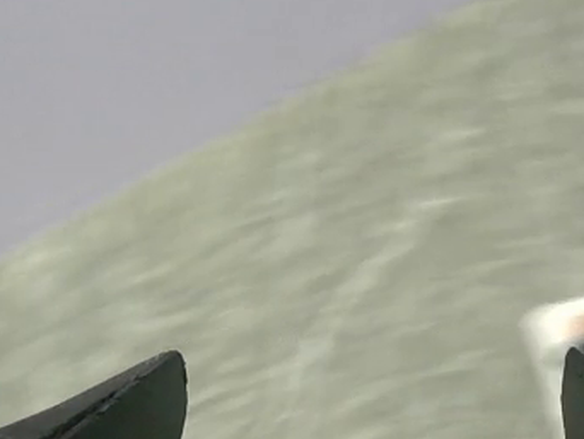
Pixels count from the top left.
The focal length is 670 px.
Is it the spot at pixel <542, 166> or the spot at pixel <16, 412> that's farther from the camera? the spot at pixel <16, 412>
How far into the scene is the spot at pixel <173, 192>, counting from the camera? about 66.4 cm
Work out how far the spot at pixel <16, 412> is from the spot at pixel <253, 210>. about 28.2 cm
